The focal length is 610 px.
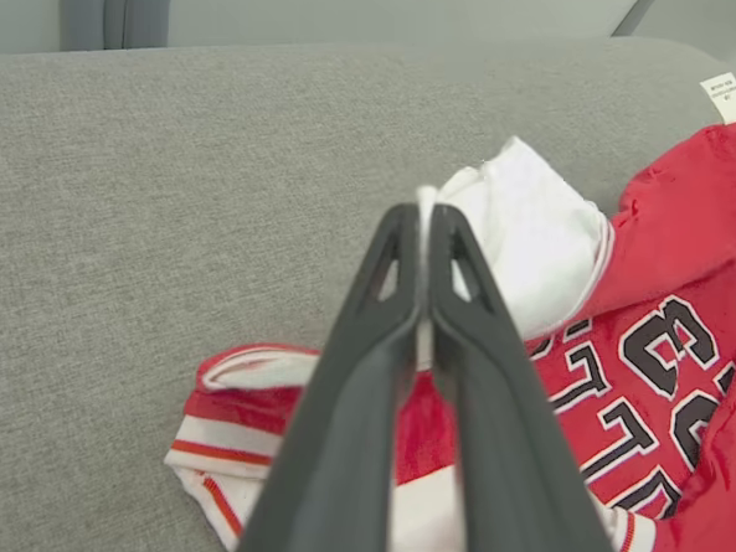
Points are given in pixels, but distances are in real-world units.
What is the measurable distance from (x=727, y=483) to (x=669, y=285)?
0.332 ft

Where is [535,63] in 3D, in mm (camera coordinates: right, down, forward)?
(145, -182, 498)

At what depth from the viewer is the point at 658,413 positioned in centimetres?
30.5

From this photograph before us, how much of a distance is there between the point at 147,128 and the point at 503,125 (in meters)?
0.231

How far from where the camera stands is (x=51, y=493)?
0.215 metres

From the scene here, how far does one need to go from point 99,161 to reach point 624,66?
47.8 cm

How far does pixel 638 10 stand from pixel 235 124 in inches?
42.18

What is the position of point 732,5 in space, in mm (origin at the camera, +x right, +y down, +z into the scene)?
(1389, -1020, 2099)

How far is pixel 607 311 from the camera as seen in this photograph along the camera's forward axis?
32.5 cm

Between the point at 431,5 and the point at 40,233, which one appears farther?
the point at 431,5

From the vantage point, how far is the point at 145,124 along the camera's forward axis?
0.314 m

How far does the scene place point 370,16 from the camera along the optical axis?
0.811 metres

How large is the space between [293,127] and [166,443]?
0.186 metres

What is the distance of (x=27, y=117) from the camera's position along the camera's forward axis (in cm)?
29.6

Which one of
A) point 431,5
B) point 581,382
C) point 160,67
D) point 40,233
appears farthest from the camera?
point 431,5

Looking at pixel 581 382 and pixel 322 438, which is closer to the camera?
pixel 322 438

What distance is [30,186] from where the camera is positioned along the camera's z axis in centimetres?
27.2

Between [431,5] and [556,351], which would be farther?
[431,5]

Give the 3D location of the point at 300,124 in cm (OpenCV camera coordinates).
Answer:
(-3.9, -8.8, 34.9)

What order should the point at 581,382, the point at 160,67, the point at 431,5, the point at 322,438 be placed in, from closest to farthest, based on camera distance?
the point at 322,438 → the point at 581,382 → the point at 160,67 → the point at 431,5

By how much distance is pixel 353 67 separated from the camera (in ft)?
1.348

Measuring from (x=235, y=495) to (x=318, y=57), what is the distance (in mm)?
295

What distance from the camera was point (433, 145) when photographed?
37.2 cm
